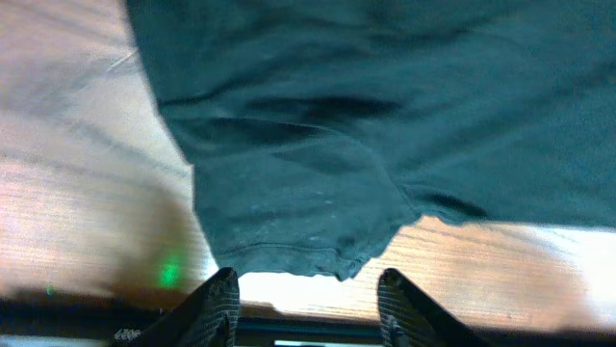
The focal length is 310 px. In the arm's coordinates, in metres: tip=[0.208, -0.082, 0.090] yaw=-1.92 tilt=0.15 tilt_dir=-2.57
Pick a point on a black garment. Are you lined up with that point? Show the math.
Black garment: pixel (364, 114)
Where the gripper would land: (287, 139)
Offset right in the image ≈ 0.044 m
Offset up in the image ≈ 0.014 m
Image right, in the arm's axes = (cos(yaw), sin(yaw)) = (cos(-1.92), sin(-1.92)) = (-0.342, -0.940)
Image up, in the arm's axes = (-sin(yaw), cos(yaw)) = (0.940, -0.342)
Move = offset right · image right + offset up · image up = 0.044 · (-0.342, -0.940) + 0.014 · (0.940, -0.342) = (-0.002, -0.046) m
Target = tip + move = (0.208, -0.082) + (-0.002, -0.046) = (0.206, -0.128) m
Distance to move = √((-0.002)² + (-0.046)²) = 0.046 m
Lined up (within 0.02 m)? 0.046 ≥ 0.02, so no
